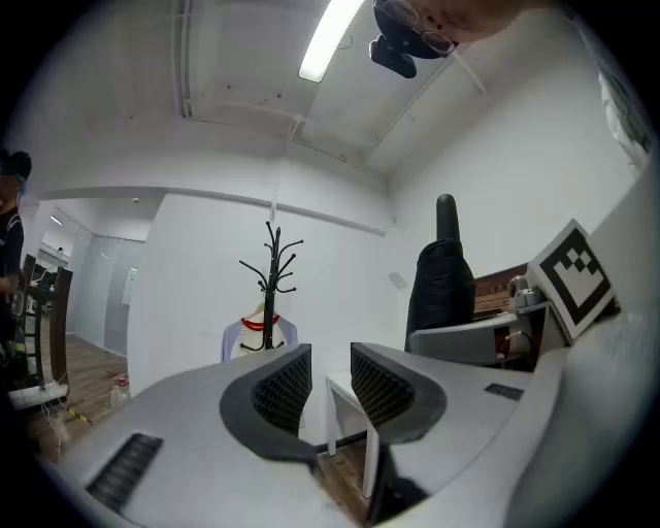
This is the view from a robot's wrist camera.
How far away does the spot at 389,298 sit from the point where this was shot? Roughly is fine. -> About 1.6 m
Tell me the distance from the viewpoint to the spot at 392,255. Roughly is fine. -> About 1.8 m
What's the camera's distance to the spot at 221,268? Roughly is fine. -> About 1.1 m
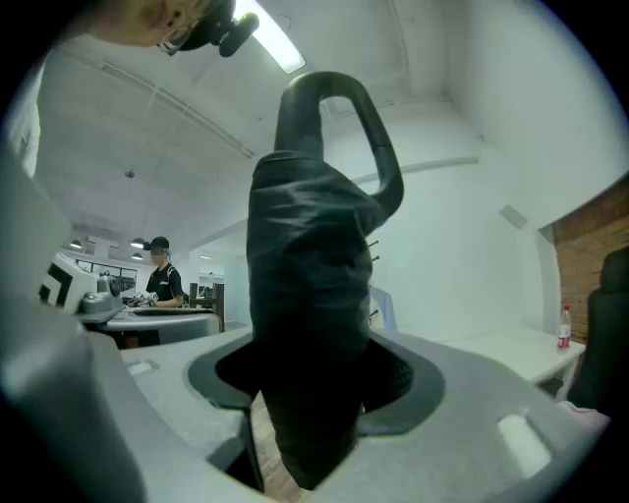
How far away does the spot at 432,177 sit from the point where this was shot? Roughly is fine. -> About 1.0 m
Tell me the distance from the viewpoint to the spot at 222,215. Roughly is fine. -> About 2.5 m
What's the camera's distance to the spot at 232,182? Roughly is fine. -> About 2.6 m
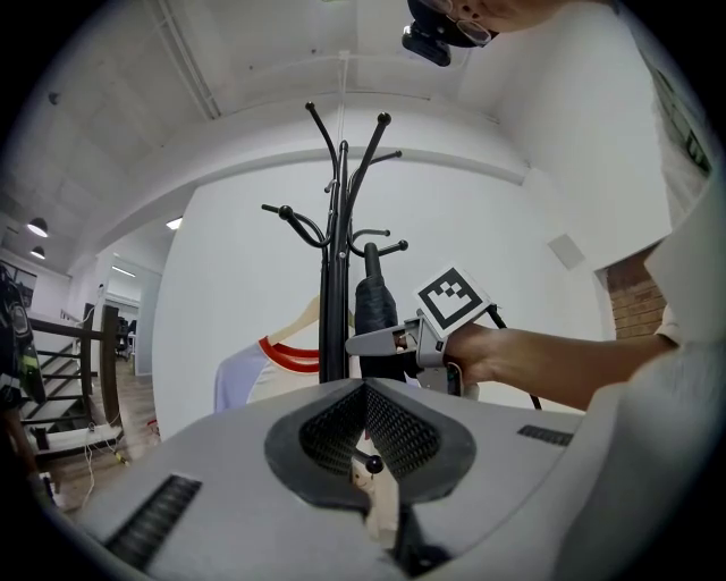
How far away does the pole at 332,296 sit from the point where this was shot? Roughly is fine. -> About 0.3 m
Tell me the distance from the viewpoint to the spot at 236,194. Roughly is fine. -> About 0.8 m
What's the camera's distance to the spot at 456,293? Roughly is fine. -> About 0.2 m
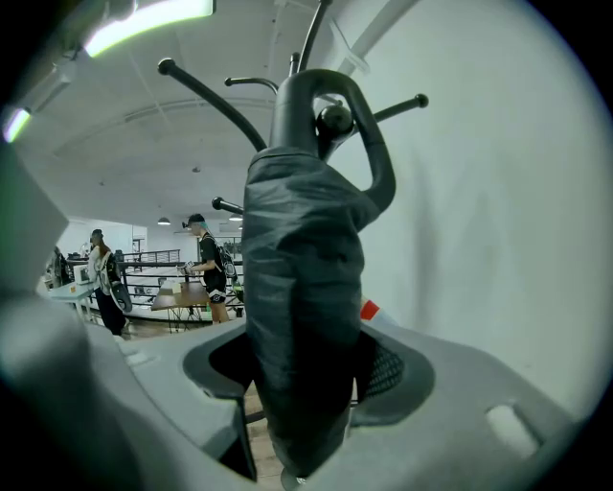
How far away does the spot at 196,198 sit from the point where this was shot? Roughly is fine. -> About 4.1 m
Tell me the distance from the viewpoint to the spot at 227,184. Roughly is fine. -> About 4.0 m
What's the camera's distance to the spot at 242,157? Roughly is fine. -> About 3.2 m
